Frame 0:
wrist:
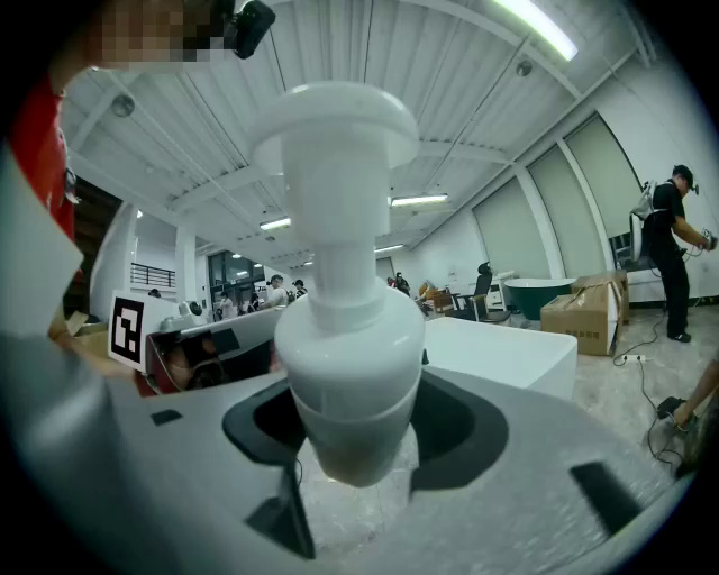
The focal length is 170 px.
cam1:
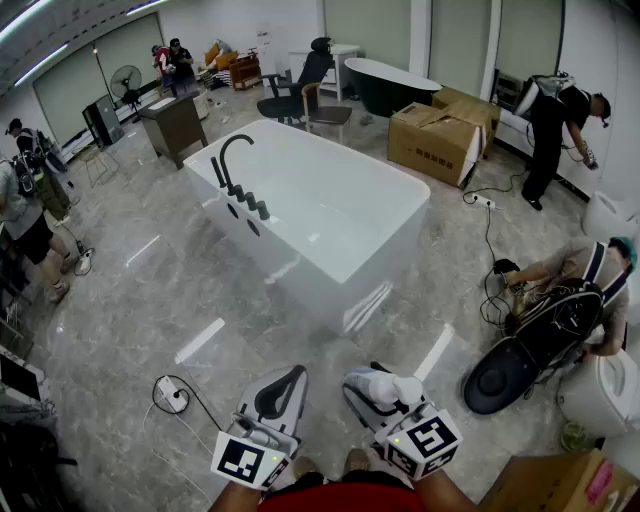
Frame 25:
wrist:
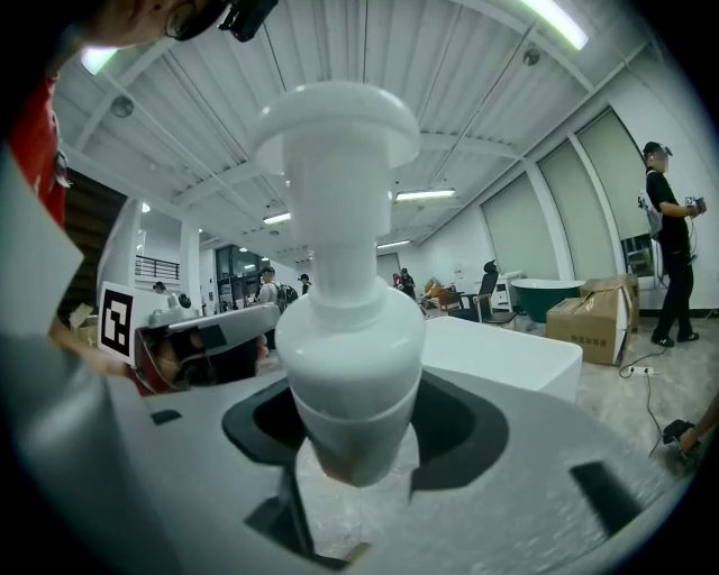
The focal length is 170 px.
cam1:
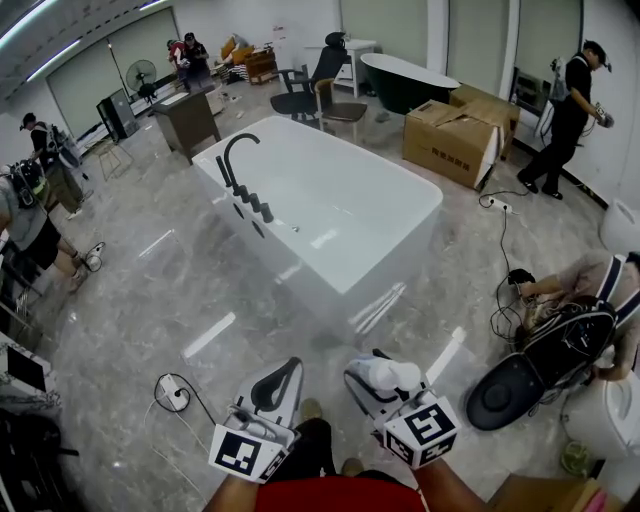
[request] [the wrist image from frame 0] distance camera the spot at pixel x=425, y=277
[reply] Somewhere near 5.98 m.
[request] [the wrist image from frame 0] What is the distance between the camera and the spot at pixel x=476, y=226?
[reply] 3.64 m from the camera.
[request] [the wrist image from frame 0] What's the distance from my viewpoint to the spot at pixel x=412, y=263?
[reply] I'd estimate 5.86 m.
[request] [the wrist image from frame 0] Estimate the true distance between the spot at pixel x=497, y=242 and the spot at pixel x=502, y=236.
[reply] About 0.21 m, straight-line.
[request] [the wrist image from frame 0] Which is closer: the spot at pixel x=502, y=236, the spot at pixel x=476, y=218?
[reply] The spot at pixel x=502, y=236, by the look of it.
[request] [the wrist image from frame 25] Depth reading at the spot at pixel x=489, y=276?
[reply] It's roughly 2.20 m from the lens.
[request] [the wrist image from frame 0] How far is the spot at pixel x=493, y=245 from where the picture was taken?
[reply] Depth: 3.30 m.
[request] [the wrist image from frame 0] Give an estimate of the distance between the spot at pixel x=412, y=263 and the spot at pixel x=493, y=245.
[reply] About 2.85 m apart.
